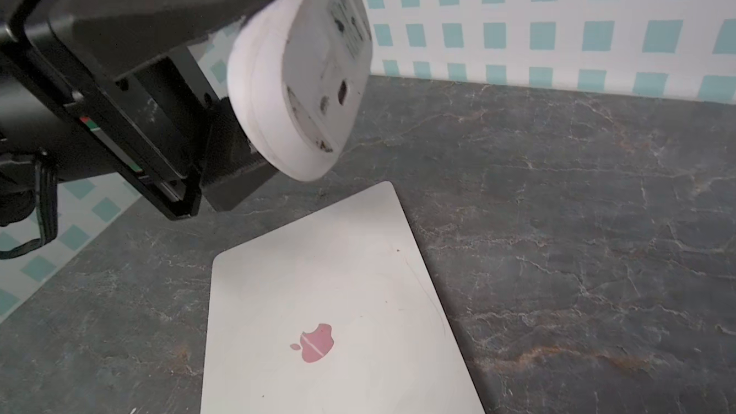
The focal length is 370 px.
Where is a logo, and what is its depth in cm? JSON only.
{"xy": [314, 343], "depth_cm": 31.4}
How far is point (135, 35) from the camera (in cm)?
12.8
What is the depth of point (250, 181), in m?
0.198
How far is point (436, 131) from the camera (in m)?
0.462
